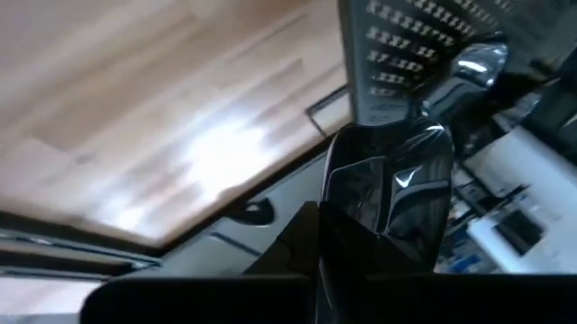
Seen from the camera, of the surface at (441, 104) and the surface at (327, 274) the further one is the surface at (441, 104).
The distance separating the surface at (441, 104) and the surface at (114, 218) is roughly 15 inches.
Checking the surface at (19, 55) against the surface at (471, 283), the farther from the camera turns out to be the surface at (19, 55).
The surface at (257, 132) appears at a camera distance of 15 inches.
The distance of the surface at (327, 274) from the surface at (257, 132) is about 12 inches.
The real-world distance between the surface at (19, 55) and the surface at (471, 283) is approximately 11 inches.
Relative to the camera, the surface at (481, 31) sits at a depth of 8 inches.
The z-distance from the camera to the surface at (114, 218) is 14 inches.
